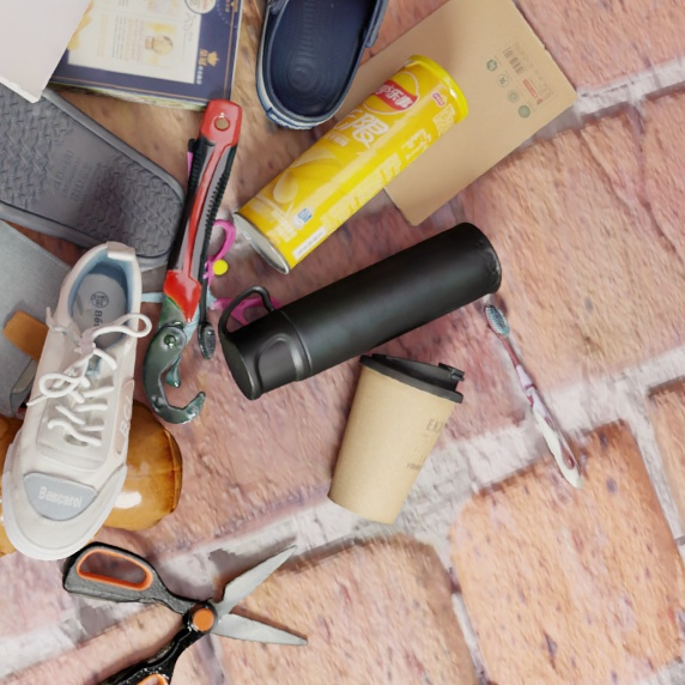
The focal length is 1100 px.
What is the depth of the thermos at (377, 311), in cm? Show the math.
Edge pixels: (223, 356), (494, 246)
Actual size parallel to the image plane ≈ 25.0 cm
Apparent size = √((494 − 223)² + (356 − 246)²) = 292 px
Distance from the camera = focal length × actual size / apparent size = 1100 × 25.0 / 292 = 94.2 cm
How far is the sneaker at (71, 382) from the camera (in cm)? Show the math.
Edge pixels: (129, 248), (39, 560)
Actual size parallel to the image plane ≈ 23.7 cm
Apparent size = √((129 − 39)² + (560 − 248)²) = 325 px
Distance from the camera = focal length × actual size / apparent size = 1100 × 23.7 / 325 = 80.2 cm
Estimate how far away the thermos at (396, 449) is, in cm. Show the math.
Edge pixels: (416, 361), (377, 523)
Actual size parallel to the image plane ≈ 14.2 cm
Apparent size = √((416 − 377)² + (523 − 361)²) = 167 px
Distance from the camera = focal length × actual size / apparent size = 1100 × 14.2 / 167 = 93.5 cm
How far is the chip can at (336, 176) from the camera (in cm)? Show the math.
Edge pixels: (256, 250), (453, 78)
Actual size parallel to the image plane ≈ 22.4 cm
Apparent size = √((453 − 256)² + (250 − 78)²) = 262 px
Distance from the camera = focal length × actual size / apparent size = 1100 × 22.4 / 262 = 94.0 cm
